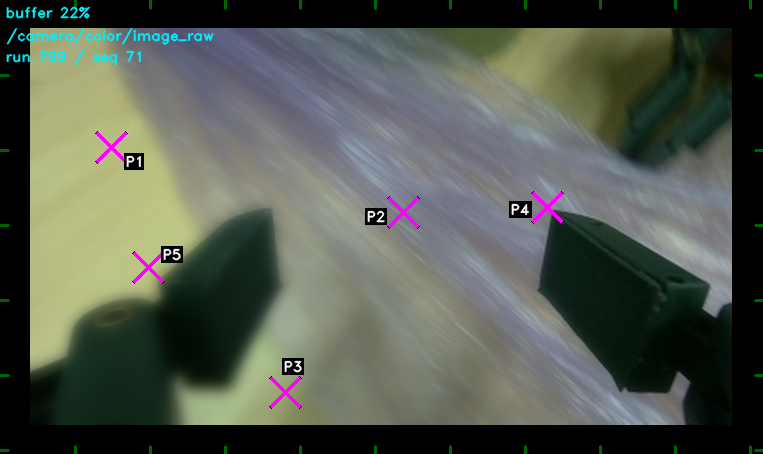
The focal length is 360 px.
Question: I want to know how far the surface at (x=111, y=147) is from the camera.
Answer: Roughly 17.8 cm.

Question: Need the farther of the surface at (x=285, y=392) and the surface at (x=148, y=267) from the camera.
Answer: The surface at (x=148, y=267).

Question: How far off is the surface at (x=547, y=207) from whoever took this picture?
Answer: Roughly 16.3 cm.

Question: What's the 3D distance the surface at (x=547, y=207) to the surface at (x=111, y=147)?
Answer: Roughly 21.3 cm.

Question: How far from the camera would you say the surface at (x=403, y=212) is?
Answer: Roughly 16.0 cm.

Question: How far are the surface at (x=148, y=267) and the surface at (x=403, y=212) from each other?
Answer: Roughly 10.7 cm.

